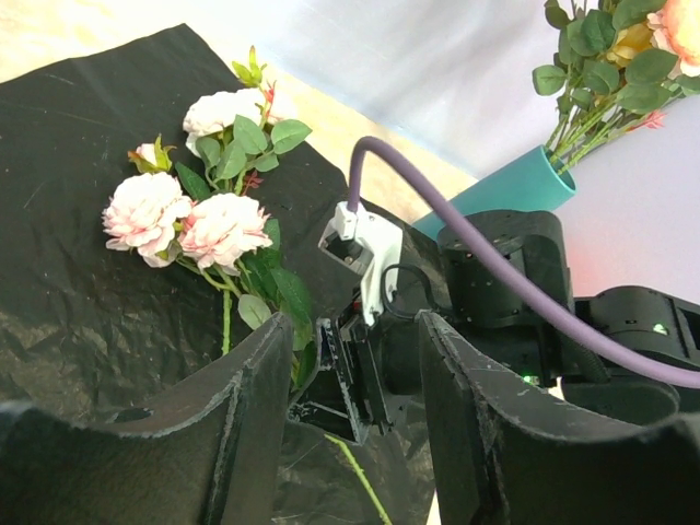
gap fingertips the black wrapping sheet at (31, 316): 263 millimetres.
